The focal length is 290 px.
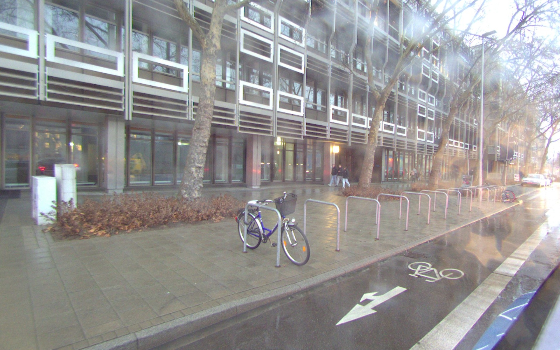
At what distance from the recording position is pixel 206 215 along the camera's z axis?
745 centimetres

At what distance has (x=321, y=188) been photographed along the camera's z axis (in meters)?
18.1

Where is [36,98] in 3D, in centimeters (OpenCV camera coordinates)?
(-813, -239, 982)

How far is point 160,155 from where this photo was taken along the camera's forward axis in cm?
2715

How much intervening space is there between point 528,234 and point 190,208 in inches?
331

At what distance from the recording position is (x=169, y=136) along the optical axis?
19119 millimetres

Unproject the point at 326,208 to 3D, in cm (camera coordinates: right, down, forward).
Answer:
(180, 127, 1032)

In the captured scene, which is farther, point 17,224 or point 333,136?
point 333,136

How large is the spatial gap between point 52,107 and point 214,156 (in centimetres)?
874

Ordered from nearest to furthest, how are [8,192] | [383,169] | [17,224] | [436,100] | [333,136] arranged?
[17,224], [8,192], [333,136], [383,169], [436,100]

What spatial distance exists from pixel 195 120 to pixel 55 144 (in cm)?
857

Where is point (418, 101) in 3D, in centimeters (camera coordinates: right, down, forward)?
(1442, -682, 2944)

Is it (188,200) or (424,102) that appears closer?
(188,200)

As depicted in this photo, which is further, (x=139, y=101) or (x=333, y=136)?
(x=333, y=136)

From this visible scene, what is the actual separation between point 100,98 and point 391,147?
80.4 feet

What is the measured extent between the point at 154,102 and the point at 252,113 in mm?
5406

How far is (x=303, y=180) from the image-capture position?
23.7 meters

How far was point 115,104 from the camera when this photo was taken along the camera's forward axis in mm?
11495

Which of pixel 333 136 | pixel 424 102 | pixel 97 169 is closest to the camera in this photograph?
pixel 97 169

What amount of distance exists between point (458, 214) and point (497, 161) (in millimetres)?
51090

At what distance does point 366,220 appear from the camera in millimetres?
8370

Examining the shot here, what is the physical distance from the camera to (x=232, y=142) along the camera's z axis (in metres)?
19.0

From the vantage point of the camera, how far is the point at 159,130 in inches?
626
